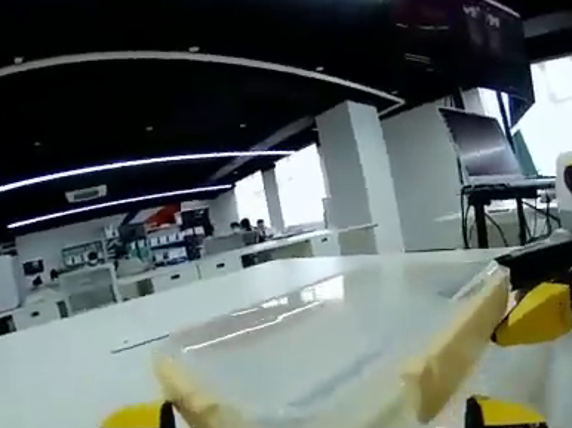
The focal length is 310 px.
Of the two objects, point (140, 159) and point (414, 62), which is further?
point (140, 159)

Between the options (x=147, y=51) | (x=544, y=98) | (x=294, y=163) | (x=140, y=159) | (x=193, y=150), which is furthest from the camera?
(x=294, y=163)

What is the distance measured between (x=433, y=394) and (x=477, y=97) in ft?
17.103

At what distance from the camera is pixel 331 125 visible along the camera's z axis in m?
4.693

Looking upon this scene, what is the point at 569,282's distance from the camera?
0.340 feet

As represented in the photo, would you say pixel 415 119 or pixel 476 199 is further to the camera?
pixel 415 119

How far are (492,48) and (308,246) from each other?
2567mm

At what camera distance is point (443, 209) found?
4.448 meters

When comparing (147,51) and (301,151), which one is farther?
(301,151)

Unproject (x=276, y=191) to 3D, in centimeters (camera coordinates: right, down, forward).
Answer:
(-18.5, -42.3, 591.6)

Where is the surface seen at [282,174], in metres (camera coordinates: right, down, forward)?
(-0.078, -0.772, 5.991)

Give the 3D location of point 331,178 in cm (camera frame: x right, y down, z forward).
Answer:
(68.7, -55.5, 477.2)

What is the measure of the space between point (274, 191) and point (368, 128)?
7.139ft

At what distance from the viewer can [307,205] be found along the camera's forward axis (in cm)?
564.4

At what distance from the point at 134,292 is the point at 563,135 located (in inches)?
219.55

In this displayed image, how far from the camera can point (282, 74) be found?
143.70 inches

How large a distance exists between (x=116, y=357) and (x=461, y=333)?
43.6cm

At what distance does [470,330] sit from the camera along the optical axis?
103 millimetres

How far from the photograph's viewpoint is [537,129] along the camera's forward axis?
3.317 m

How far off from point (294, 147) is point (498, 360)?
18.602 feet

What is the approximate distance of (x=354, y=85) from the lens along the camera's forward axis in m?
3.945

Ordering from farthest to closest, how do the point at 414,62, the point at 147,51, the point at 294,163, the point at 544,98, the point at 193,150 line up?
1. the point at 294,163
2. the point at 193,150
3. the point at 544,98
4. the point at 147,51
5. the point at 414,62

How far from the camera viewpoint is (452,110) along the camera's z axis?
31.71 inches
